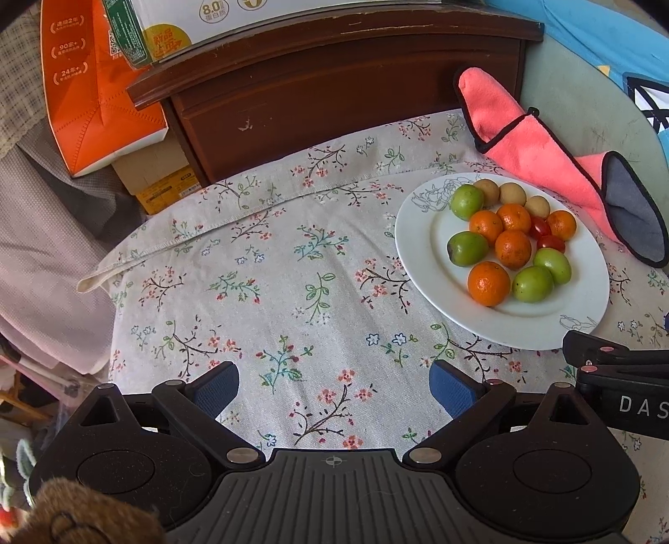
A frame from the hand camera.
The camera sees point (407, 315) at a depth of twenty-two centimetres.
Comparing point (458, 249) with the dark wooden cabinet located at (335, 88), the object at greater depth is the dark wooden cabinet located at (335, 88).
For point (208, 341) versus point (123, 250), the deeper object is point (123, 250).
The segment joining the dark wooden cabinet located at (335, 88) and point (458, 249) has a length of twenty-one centimetres.
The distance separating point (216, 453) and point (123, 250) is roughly thirty-three centimetres.
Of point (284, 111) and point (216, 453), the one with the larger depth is point (284, 111).
